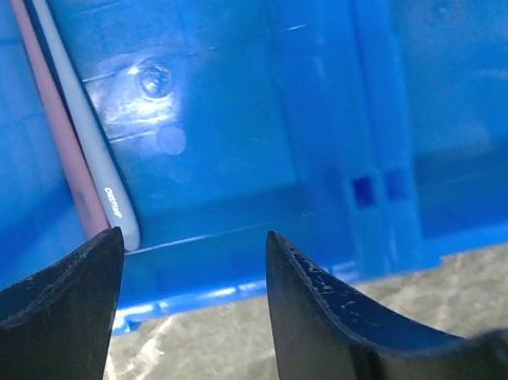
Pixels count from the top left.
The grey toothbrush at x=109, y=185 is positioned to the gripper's left.
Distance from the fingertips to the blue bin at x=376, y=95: 0.07 m.
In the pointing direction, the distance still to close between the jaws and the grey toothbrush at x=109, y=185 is 0.08 m.
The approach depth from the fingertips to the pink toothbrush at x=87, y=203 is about 0.07 m.
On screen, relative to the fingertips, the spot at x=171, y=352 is lower.
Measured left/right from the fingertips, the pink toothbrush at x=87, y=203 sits 0.06 m left.
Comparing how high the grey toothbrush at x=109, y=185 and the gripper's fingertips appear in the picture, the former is higher.
